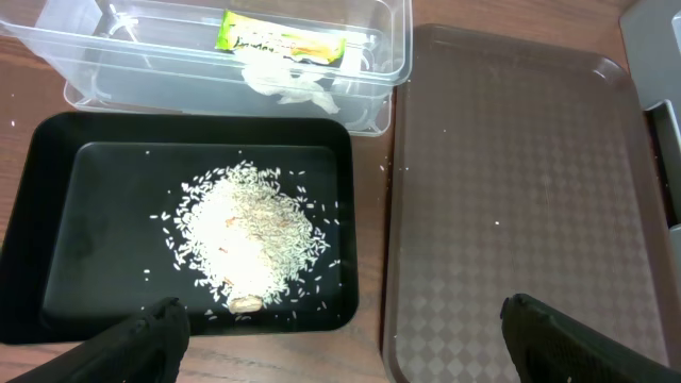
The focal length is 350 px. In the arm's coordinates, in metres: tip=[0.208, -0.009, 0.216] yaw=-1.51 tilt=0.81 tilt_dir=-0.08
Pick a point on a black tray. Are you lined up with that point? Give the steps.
Black tray: pixel (83, 238)
Where the gripper would land if lowered straight down: (306, 314)
Offset right in the image: about -0.199 m
Offset up in the image: about 0.060 m
Image right, in the arm's axes = (cos(yaw), sin(yaw)) = (cos(-1.51), sin(-1.51)) = (0.061, -0.998)
Image up, in the arm's axes = (-sin(yaw), cos(yaw)) = (0.998, 0.061)
Move = offset right * image right + offset up * image up = -0.199 * (0.061, -0.998) + 0.060 * (0.998, 0.061) = (0.048, 0.202) m
Target = tip + move = (0.208, -0.009) + (0.048, 0.202) = (0.256, 0.193) m
Distance to move = sqrt(0.048^2 + 0.202^2) = 0.208 m
Lined up (within 0.02 m)? 0.208 >= 0.02, so no
